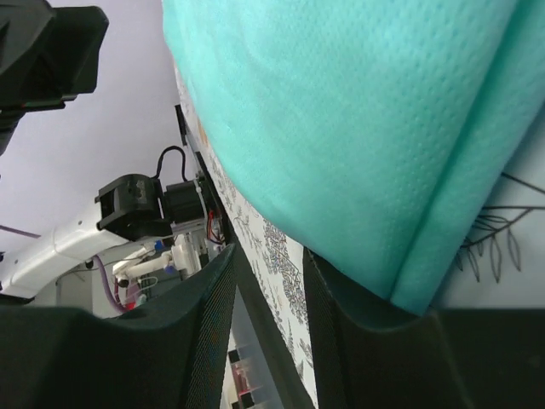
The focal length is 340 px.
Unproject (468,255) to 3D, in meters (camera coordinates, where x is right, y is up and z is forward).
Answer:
(0.041, -0.010, 0.070)

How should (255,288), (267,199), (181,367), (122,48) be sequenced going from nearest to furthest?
(181,367) → (267,199) → (255,288) → (122,48)

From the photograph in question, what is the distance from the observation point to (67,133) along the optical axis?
0.670 metres

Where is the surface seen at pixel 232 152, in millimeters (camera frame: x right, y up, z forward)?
(-18, 25, 152)

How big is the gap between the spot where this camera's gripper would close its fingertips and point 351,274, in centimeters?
4.6

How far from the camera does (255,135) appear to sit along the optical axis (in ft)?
0.426

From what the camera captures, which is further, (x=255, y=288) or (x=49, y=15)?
(x=255, y=288)

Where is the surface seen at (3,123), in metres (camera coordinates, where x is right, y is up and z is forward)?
(-0.230, 0.072, 0.283)

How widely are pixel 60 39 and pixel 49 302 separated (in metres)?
0.839

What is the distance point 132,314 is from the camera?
0.071 meters

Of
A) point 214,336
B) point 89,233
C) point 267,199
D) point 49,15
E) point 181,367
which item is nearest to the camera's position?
point 181,367

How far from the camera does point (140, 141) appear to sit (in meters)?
0.733

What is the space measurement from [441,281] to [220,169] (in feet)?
0.996

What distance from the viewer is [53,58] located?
25.2 cm

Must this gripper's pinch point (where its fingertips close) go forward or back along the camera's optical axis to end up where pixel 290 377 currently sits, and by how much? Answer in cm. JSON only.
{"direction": "forward", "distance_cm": 12.1}

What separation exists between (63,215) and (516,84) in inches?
34.64

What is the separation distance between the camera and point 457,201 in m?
0.066

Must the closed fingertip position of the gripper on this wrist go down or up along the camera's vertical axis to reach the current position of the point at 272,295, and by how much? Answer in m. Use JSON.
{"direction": "down", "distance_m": 0.049}

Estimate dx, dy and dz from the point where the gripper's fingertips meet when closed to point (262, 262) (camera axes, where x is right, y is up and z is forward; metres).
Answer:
(-0.007, -0.025, 0.122)

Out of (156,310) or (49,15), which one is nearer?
(156,310)

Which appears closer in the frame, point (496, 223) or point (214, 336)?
point (496, 223)

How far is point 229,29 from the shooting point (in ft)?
0.396

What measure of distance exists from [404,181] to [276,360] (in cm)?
28.2

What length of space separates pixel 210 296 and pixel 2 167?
78.5 centimetres

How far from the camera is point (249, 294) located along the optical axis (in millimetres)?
387

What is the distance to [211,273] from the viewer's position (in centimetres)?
10.6
